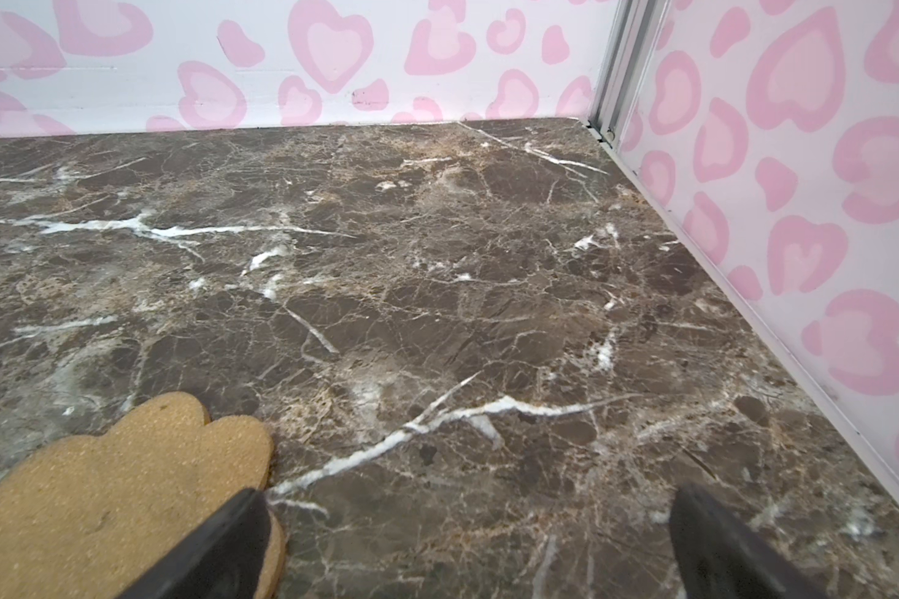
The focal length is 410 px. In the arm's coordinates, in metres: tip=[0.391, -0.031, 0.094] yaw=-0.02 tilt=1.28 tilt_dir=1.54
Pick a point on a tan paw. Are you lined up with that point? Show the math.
Tan paw: pixel (92, 517)
Where the gripper would land if it went straight down: (449, 597)
Gap right in the image: about -0.136 m
Gap up in the image: about 0.022 m
Image right, in the arm's axes = (cos(yaw), sin(yaw)) = (cos(-0.02), sin(-0.02)) = (1.000, -0.020)
Image up, in the arm's axes = (-sin(yaw), cos(yaw)) = (0.020, 1.000)
Move = gap right * image right + gap up * image up = -0.136 * (1.000, -0.020) + 0.022 * (0.020, 1.000) = (-0.136, 0.025) m
New position = tip + move = (0.391, -0.031) + (-0.136, 0.025) = (0.255, -0.006) m
Length of the move = sqrt((-0.136)^2 + 0.025^2) = 0.138 m
Lined up (within 0.02 m)? 0.138 >= 0.02, so no
